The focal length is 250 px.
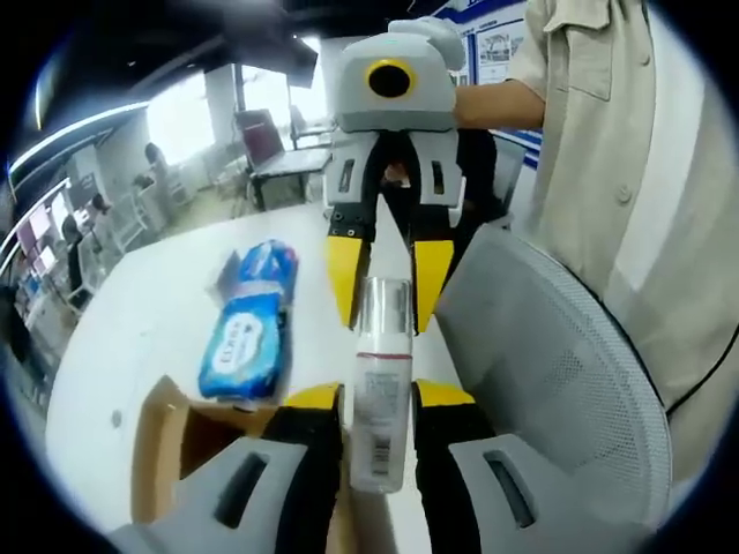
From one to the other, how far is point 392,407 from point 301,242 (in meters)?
0.505

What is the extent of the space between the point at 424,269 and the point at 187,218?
408.9cm

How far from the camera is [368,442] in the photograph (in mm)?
96

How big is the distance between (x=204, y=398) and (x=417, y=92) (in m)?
0.419

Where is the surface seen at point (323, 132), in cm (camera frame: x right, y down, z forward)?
(-41.2, -107.1, 157.7)

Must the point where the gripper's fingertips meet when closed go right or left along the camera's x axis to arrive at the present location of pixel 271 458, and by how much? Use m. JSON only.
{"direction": "left", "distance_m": 0.029}

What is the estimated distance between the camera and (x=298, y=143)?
63.29 inches

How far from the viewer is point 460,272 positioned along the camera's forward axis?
338 millimetres

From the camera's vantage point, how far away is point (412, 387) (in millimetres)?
107

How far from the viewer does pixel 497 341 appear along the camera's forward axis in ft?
0.947

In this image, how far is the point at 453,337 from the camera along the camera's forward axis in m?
0.355

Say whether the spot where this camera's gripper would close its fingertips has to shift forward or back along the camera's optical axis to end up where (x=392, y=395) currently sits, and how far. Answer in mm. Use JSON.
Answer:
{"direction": "back", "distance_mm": 21}

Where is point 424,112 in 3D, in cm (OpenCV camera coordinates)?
(2.7, -9.7, 12.1)

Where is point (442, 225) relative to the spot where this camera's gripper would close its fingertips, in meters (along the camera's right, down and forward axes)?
(0.037, -0.077, 0.002)

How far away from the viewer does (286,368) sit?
30.4 centimetres

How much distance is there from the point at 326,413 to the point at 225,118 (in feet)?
16.856

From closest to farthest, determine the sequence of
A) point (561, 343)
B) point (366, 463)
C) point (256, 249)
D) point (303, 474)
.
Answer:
point (303, 474) < point (366, 463) < point (561, 343) < point (256, 249)

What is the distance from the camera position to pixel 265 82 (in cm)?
278.0

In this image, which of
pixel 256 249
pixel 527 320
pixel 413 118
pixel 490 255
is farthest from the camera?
pixel 256 249

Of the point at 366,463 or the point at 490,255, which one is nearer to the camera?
the point at 366,463

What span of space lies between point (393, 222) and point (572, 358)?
0.499 metres

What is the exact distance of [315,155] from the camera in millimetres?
874

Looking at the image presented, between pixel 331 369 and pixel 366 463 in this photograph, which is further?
pixel 331 369

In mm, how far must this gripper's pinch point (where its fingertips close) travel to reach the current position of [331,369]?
204

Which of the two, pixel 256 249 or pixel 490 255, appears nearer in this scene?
pixel 490 255

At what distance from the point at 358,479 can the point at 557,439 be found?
0.743 feet

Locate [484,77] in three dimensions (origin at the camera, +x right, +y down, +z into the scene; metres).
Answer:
(0.849, -1.583, 1.341)
